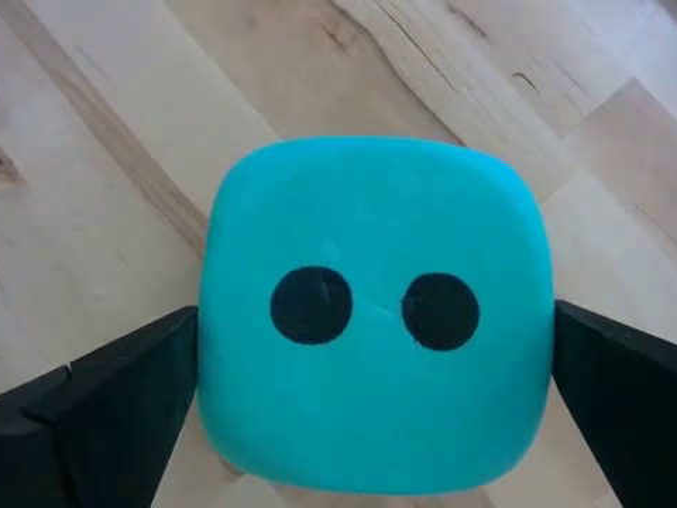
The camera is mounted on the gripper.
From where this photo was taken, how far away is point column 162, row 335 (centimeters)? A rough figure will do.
It's roughly 9 cm from the lens.
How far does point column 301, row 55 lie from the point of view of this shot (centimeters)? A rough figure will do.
19 cm.
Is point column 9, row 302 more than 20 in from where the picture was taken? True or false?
False.
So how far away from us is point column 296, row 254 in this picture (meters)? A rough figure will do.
Close to 0.10 m.
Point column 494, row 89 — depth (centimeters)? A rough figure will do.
Point column 494, row 89 sits about 19 cm away.
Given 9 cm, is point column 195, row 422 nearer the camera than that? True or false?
False.
